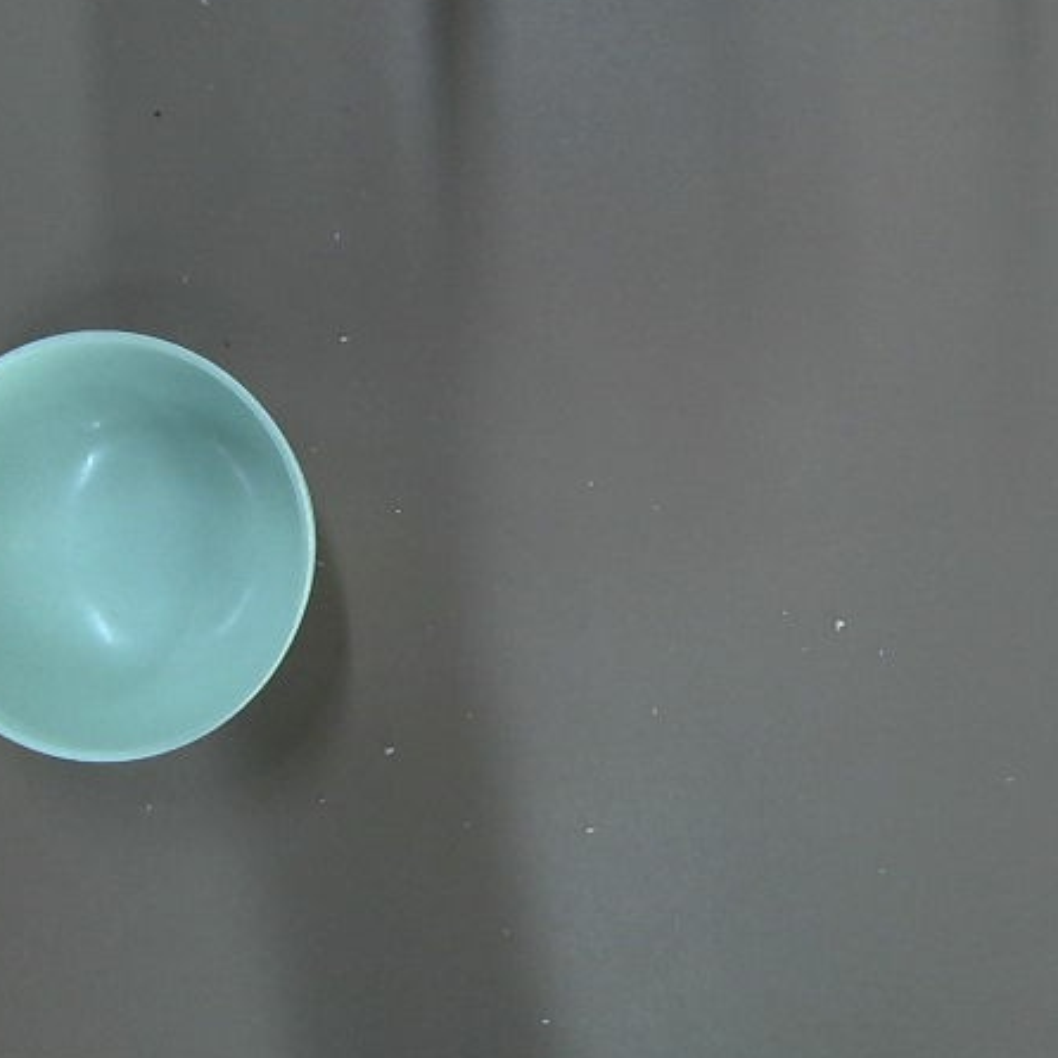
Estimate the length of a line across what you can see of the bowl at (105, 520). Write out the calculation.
Actual span ≈ 13.5 cm
Edge pixels: (104, 333), (104, 760)
Span in the image = 760 − 333 = 427 px
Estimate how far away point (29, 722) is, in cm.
35.2
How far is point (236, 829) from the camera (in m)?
0.401
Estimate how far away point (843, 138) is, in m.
0.381
